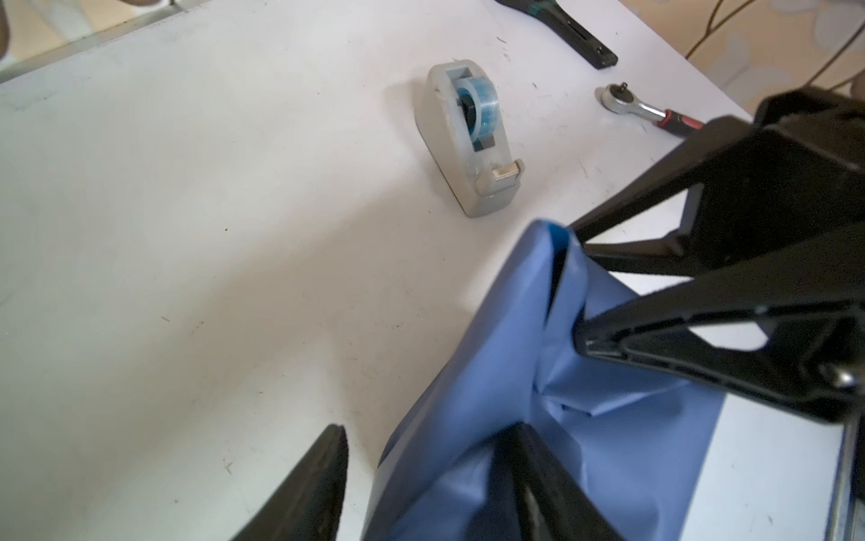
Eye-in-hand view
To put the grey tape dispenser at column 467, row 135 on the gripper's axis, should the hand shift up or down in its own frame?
up
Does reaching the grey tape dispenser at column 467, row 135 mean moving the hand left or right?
right
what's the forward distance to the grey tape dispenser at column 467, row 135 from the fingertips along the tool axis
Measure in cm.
20.8
